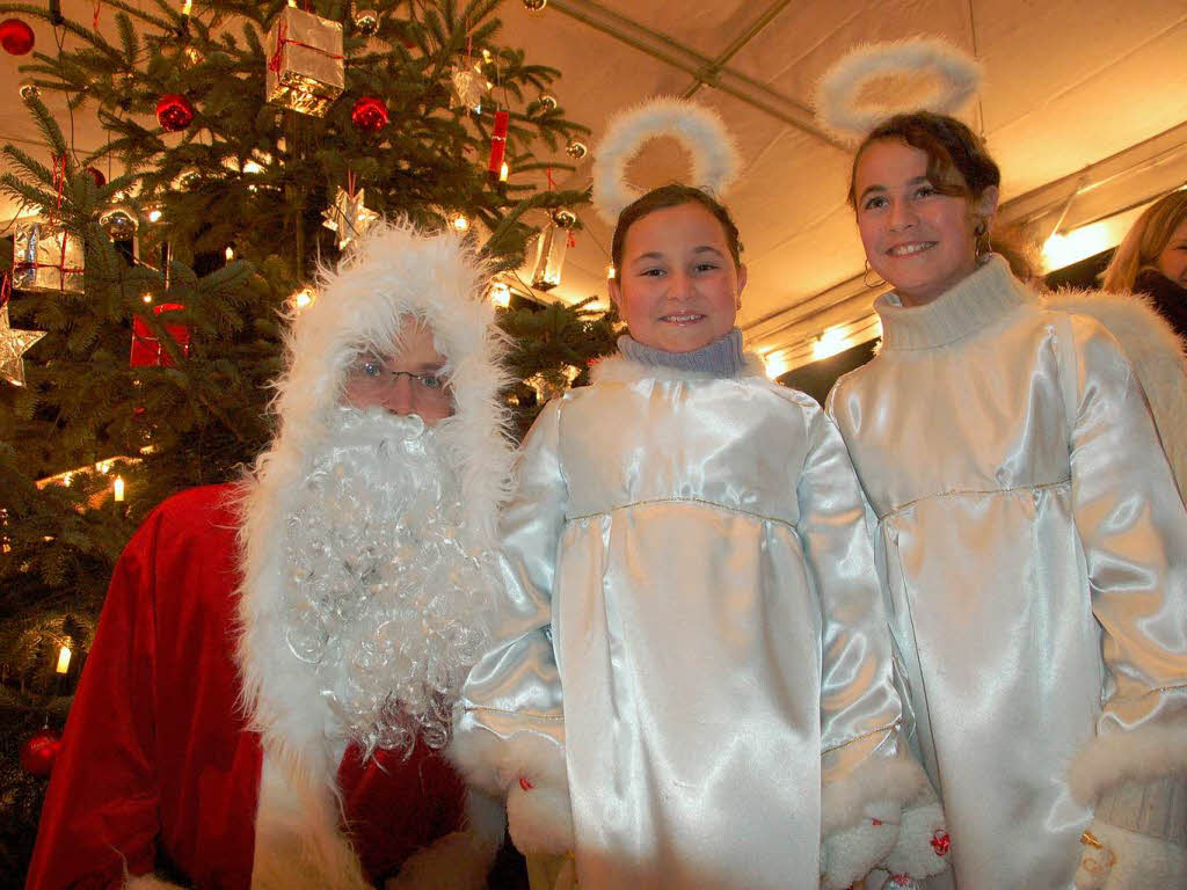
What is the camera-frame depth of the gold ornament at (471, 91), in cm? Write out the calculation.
Edges: (475, 64), (475, 113)
Real span parallel to the image plane ≈ 18.8 cm
Span in the image = 113 − 64 = 49 px
Focal length ≈ 790 px
Depth = focal length × real span ÷ span in the image = 790 × 18.8 ÷ 49 = 303.1 cm
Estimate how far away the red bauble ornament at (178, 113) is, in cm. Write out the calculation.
Edges: (155, 113), (196, 113)
Real span parallel to the image plane ≈ 13.1 cm
Span in the image = 196 − 155 = 41 px
Depth = focal length × real span ÷ span in the image = 790 × 13.1 ÷ 41 = 252.4 cm
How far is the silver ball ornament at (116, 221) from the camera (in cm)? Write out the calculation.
Edges: (99, 223), (138, 223)
Real span parallel to the image plane ≈ 11.0 cm
Span in the image = 138 − 99 = 39 px
Depth = focal length × real span ÷ span in the image = 790 × 11.0 ÷ 39 = 222.8 cm
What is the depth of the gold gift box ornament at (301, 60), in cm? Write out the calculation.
Edges: (302, 9), (303, 114)
Real span parallel to the image plane ≈ 31.6 cm
Span in the image = √((303 − 302)² + (114 − 9)²) = 105 px
Depth = focal length × real span ÷ span in the image = 790 × 31.6 ÷ 105 = 237.8 cm
